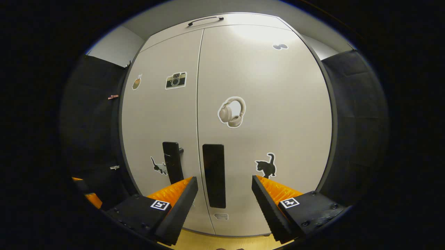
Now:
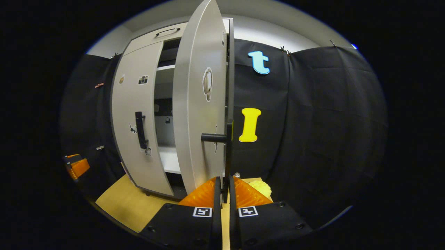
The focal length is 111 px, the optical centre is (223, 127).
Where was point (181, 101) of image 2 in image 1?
moved
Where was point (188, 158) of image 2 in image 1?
moved
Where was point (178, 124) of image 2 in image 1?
moved
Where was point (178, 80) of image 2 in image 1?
moved
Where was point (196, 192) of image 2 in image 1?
moved
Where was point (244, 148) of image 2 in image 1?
hidden
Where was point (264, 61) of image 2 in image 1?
hidden
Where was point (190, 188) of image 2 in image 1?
moved
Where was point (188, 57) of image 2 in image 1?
moved
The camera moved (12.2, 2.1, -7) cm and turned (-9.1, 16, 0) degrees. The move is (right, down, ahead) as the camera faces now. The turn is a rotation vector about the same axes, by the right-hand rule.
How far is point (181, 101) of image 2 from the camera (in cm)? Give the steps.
In image 1: it moved, so can't triangulate
Depth ~ 8.6 cm
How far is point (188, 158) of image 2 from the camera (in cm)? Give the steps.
In image 1: it moved, so can't triangulate
Depth ~ 9.8 cm
